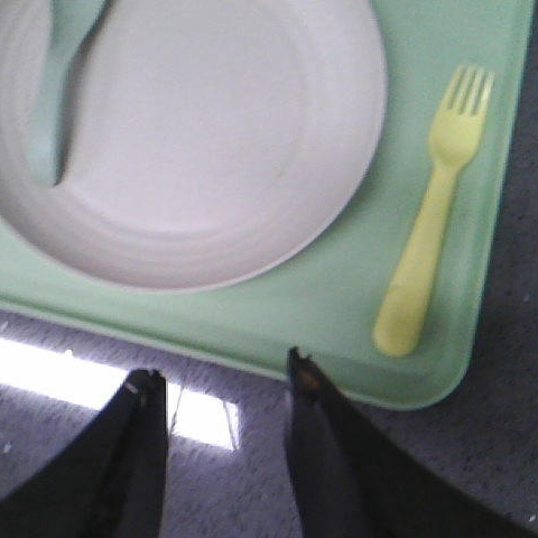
[request] tool tip to the plate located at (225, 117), distance please
No need to be exact.
[reply] 22 cm
[request] gripper pushed 9.5 cm where it points... still short of the fork located at (457, 126)? Return a boolean.
[reply] true
[request] The gripper needs to line up with the fork located at (457, 126); what side-to-side move does that take? No need to be exact.
[reply] right by 13 cm
[request] From the hand camera, give the fork located at (457, 126)'s vertical offset from the gripper centerline. No need to be exact.
[reply] up by 3 cm
